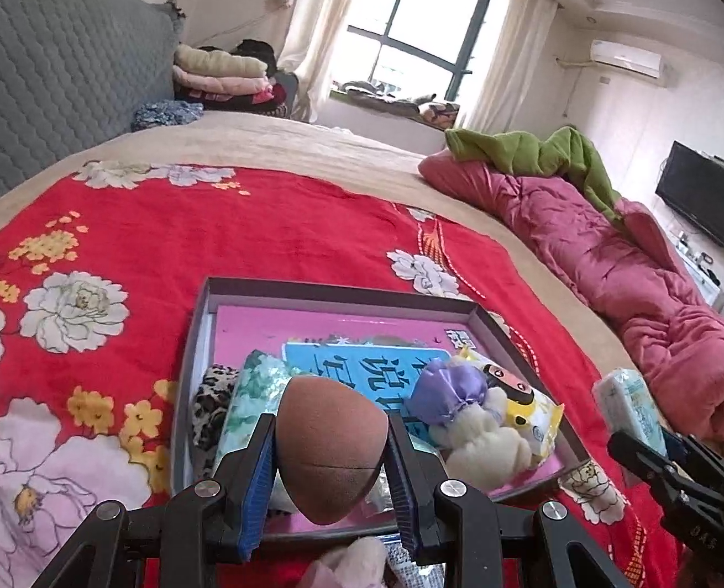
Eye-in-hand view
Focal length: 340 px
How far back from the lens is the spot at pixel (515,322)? around 0.440 m
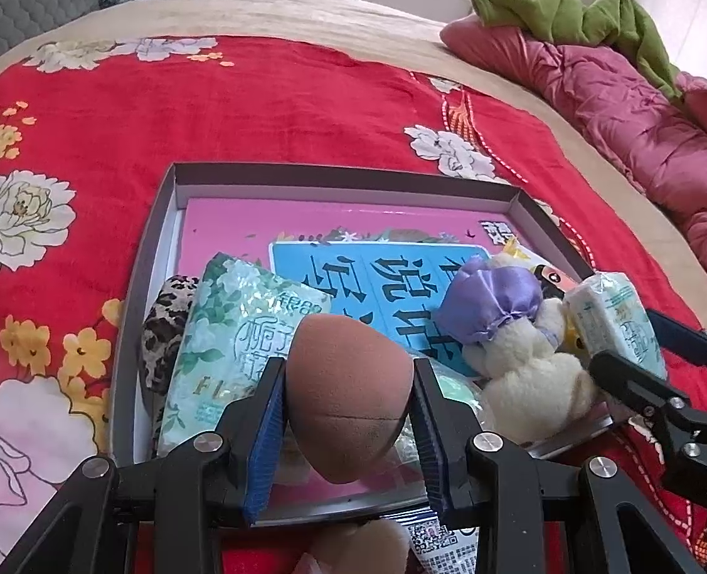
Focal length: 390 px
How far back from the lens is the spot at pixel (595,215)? around 0.410 m
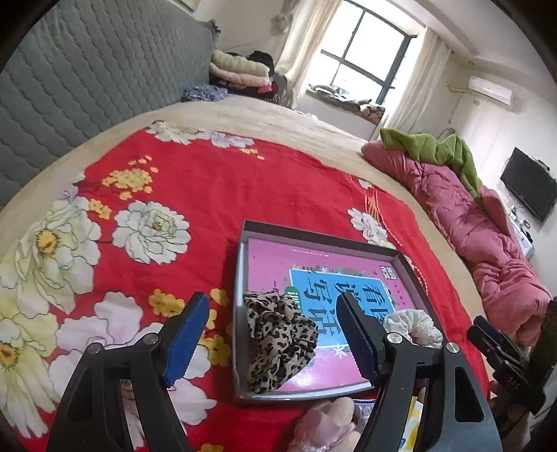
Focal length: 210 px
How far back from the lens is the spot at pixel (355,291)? around 0.292 m
